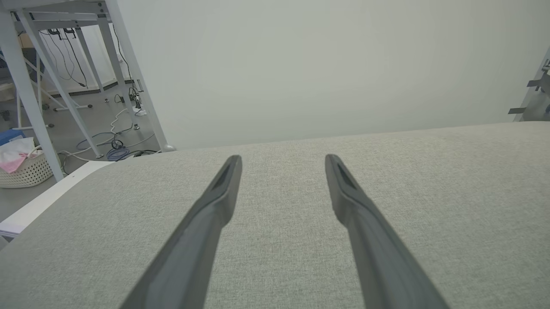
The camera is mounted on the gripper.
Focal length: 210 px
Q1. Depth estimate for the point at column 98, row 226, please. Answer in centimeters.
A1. about 25.9 centimeters

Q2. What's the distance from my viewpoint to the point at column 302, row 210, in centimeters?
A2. about 25.2 centimeters

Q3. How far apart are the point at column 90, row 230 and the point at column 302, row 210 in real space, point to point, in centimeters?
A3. about 26.9 centimeters

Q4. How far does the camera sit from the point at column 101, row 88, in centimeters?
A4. about 221.1 centimeters

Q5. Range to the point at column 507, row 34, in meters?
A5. about 0.547 meters

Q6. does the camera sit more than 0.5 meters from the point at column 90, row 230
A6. no

